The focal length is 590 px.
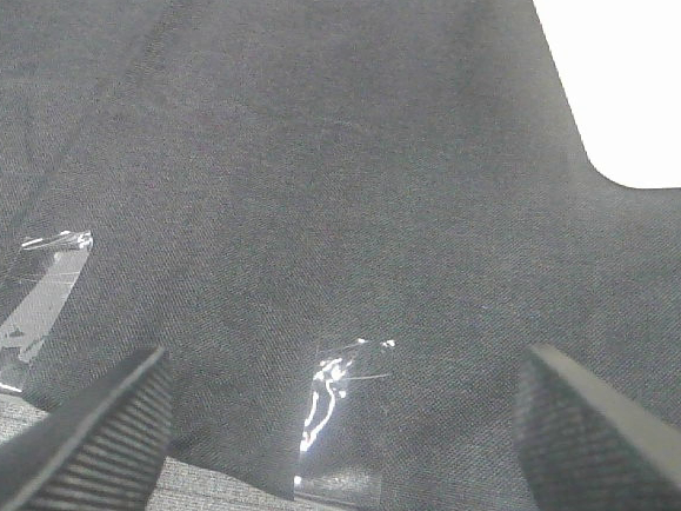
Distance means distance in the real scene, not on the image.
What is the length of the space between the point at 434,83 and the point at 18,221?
12.64 inches

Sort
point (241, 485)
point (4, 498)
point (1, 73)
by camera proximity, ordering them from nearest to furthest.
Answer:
1. point (4, 498)
2. point (241, 485)
3. point (1, 73)

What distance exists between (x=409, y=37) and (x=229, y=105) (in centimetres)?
16.6

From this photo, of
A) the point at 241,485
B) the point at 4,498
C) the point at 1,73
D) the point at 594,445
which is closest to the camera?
the point at 4,498

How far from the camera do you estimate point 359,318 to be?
1.177ft

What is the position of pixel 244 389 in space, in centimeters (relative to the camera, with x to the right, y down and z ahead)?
(-5.5, 7.6, 33.8)

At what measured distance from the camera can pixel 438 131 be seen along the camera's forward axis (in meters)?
0.439

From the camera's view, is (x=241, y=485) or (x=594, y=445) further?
(x=241, y=485)

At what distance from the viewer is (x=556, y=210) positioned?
39.6 centimetres

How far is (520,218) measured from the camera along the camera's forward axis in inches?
15.49

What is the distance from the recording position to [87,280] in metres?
0.375

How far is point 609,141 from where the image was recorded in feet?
1.392

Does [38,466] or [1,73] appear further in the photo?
[1,73]

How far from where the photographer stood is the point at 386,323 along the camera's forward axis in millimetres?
356

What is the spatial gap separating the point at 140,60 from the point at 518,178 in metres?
0.319

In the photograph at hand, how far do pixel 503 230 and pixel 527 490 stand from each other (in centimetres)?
16.0

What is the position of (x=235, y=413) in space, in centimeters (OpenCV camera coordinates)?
(-5.8, 8.8, 33.1)

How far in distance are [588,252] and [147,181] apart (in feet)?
0.991

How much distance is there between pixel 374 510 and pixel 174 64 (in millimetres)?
373

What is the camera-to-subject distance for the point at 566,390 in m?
0.099

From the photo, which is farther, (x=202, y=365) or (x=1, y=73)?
(x=1, y=73)

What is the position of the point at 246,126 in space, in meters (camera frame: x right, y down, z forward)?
(-0.072, -0.098, 0.446)

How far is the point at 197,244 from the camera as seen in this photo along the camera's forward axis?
38.9 cm
